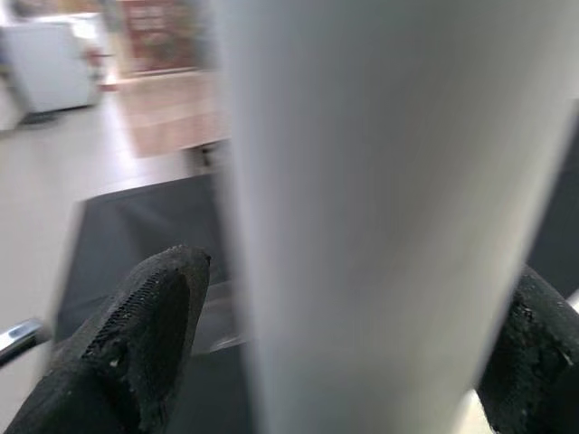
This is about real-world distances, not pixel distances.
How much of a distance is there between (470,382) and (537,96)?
0.177 ft

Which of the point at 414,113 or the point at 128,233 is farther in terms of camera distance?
the point at 128,233

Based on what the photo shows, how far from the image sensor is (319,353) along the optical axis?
64mm

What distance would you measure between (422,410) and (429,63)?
0.202 ft

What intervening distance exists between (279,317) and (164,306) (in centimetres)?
2.3

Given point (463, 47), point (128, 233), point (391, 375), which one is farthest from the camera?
point (128, 233)

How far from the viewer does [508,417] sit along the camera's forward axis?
67mm

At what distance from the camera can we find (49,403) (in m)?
0.053

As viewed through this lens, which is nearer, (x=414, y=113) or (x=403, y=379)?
(x=414, y=113)

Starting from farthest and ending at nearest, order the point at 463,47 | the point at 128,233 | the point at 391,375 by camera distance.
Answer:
the point at 128,233 → the point at 391,375 → the point at 463,47

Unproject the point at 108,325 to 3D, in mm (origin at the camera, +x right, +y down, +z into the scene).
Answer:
(-31, 19, 63)

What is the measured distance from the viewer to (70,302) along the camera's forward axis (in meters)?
0.322

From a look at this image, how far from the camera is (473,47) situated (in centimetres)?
4.1

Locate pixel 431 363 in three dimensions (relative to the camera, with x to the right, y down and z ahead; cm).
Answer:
(2.5, 2.6, 6.4)

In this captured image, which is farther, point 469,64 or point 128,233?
point 128,233

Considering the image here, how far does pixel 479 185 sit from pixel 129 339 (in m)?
0.059

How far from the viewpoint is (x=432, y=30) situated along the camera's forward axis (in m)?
0.040

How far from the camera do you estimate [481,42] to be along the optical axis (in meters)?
0.041

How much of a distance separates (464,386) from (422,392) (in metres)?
0.010

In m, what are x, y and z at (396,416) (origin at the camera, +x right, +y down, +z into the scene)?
(0.020, 0.037, 0.068)

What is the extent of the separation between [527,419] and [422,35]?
66 millimetres

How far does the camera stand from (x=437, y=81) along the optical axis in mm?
42

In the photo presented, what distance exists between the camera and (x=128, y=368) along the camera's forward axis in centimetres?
6.1
